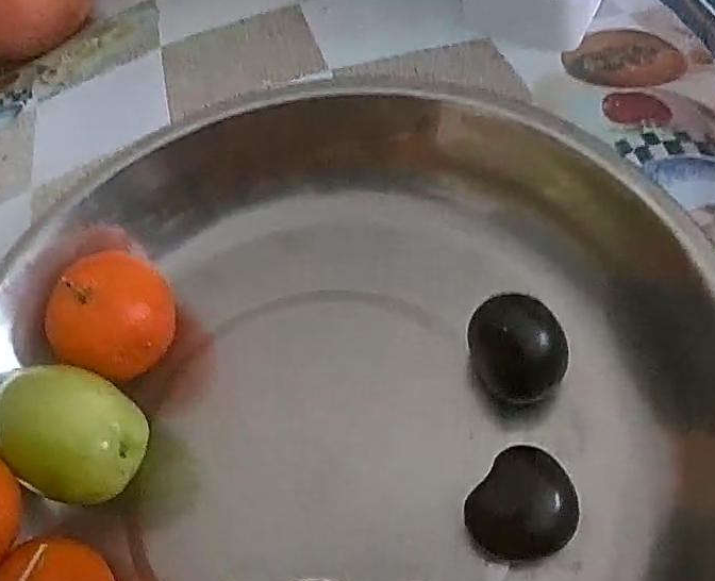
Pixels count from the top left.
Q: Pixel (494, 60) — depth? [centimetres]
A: approximately 24.8 centimetres
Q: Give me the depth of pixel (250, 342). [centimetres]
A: approximately 19.7 centimetres
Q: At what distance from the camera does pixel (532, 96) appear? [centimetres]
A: approximately 23.3 centimetres
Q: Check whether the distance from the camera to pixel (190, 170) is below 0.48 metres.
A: yes
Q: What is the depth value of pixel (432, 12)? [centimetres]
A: approximately 27.1 centimetres
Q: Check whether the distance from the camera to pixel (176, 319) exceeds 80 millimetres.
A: yes
